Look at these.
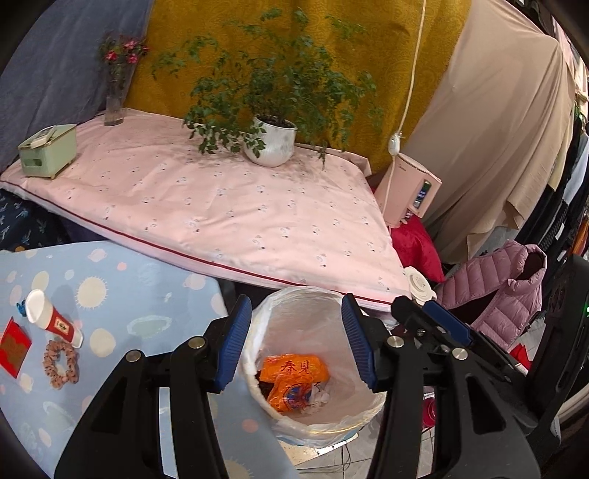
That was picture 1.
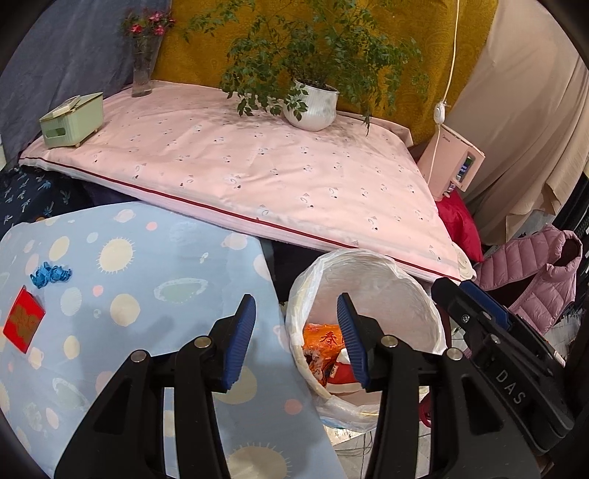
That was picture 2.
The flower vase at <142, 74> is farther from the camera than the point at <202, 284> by 12 in.
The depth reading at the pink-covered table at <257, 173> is 16 in.
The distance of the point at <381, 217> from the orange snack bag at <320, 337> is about 10 in.
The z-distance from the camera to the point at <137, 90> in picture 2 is 25 in.
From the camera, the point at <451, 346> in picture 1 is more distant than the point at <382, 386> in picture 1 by 1 in.
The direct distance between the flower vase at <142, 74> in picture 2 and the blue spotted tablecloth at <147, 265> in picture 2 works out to 35 in.
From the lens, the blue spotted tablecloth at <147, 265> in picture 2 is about 10 in away.
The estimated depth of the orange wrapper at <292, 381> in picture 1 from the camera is 16 in.
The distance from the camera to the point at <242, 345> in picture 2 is 4 in.
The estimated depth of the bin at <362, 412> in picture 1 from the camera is 10 in.
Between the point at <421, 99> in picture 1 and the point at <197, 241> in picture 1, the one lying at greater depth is the point at <421, 99> in picture 1.
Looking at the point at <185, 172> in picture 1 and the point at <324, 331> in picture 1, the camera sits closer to the point at <324, 331> in picture 1.
